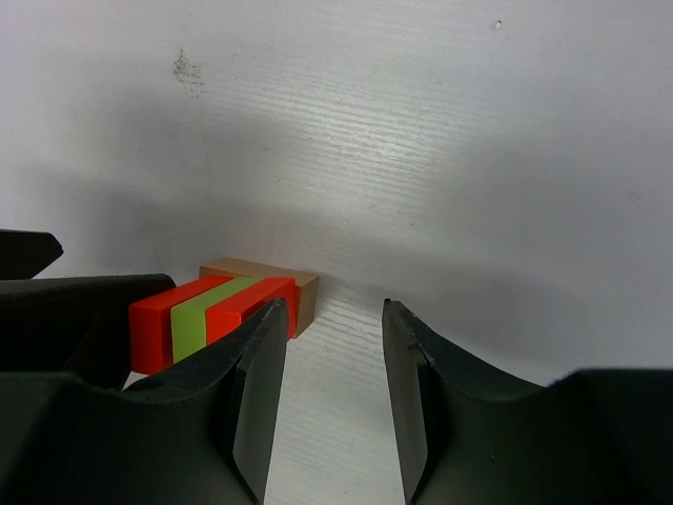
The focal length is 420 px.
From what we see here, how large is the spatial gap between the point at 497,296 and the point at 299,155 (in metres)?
0.11

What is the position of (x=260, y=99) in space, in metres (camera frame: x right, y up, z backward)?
(-0.034, 0.070, -0.191)

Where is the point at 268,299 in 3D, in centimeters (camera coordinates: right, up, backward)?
(-2.4, -1.8, -15.3)

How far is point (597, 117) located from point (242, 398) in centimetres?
16.2

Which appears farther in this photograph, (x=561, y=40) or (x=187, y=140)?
(x=187, y=140)

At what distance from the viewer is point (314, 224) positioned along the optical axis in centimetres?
19.4

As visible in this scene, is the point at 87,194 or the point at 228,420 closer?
the point at 228,420

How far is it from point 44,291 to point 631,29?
0.701 ft

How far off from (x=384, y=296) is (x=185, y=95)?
136mm

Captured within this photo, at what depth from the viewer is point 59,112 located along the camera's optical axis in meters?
0.22

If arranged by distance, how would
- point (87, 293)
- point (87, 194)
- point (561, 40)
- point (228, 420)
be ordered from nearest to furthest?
point (228, 420), point (87, 293), point (561, 40), point (87, 194)

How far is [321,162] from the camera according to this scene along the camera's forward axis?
188 millimetres

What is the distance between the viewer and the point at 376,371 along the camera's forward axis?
0.20 metres

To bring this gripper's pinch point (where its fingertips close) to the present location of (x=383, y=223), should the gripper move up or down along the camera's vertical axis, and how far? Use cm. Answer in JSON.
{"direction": "up", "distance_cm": 3.3}

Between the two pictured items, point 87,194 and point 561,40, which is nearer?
point 561,40

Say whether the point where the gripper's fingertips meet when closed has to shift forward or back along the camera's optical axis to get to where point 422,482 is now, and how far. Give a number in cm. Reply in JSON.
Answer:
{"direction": "back", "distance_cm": 6.3}

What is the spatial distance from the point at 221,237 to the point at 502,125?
0.14 m

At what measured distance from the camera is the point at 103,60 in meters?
0.21

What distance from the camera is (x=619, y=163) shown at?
158 mm

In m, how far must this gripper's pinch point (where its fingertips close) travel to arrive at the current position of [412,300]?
0.05

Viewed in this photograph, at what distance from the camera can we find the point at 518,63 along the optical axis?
0.16 m

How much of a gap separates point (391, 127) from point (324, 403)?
0.447ft

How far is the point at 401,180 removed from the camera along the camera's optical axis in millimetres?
180

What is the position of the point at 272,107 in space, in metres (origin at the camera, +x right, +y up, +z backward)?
(-0.028, 0.066, -0.190)

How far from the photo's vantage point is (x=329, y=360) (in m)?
0.20

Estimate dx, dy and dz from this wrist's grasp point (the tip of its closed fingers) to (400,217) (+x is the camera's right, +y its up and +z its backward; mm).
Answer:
(30, 36, -34)

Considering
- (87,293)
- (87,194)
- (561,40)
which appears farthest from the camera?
(87,194)
